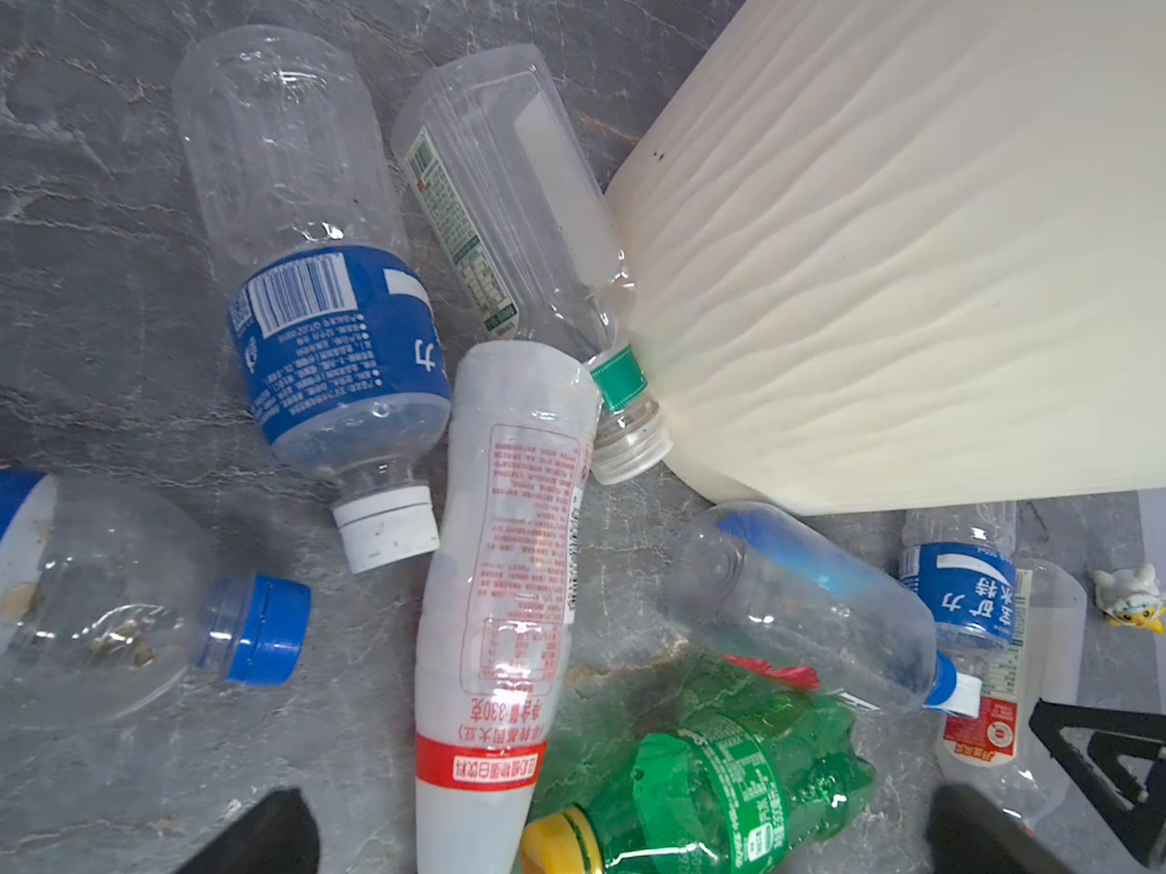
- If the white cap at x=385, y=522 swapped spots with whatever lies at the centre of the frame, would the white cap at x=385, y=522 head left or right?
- right
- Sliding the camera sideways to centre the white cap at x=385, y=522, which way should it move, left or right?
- left
